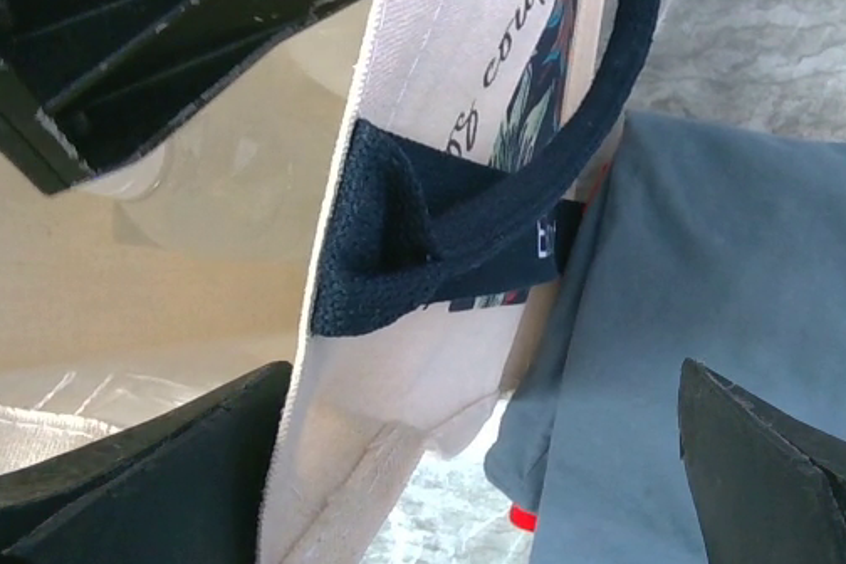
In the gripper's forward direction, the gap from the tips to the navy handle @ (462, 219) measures 1.8 cm.
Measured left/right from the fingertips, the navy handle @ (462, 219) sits 0.4 cm left.
